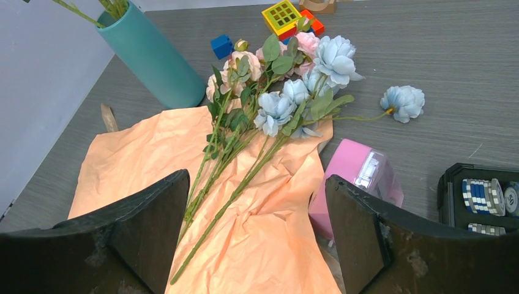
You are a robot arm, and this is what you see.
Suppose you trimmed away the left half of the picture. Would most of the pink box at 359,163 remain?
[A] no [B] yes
[B] yes
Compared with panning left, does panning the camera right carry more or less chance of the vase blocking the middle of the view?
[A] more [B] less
[B] less
